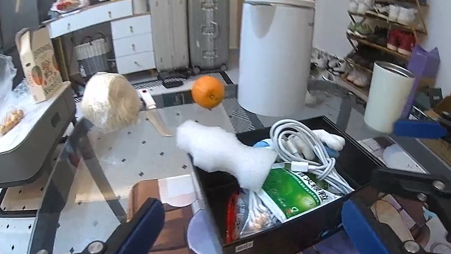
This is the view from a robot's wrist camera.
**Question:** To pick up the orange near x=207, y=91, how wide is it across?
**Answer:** The orange near x=207, y=91 measures 6.1cm across.

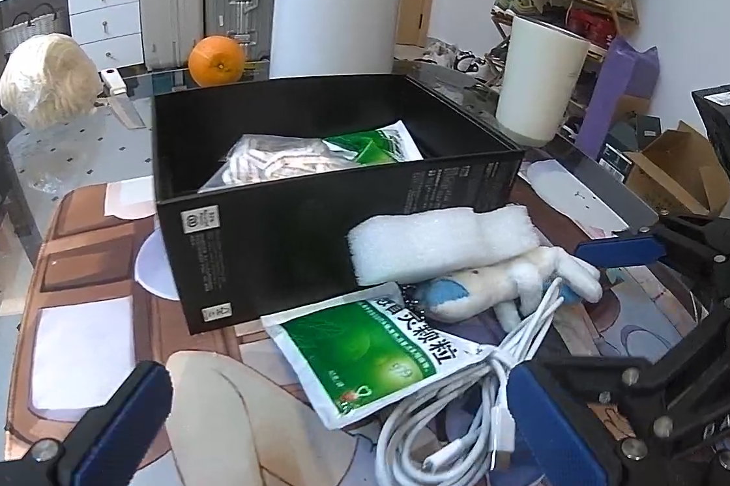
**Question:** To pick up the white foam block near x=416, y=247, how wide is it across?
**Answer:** The white foam block near x=416, y=247 measures 2.6cm across.

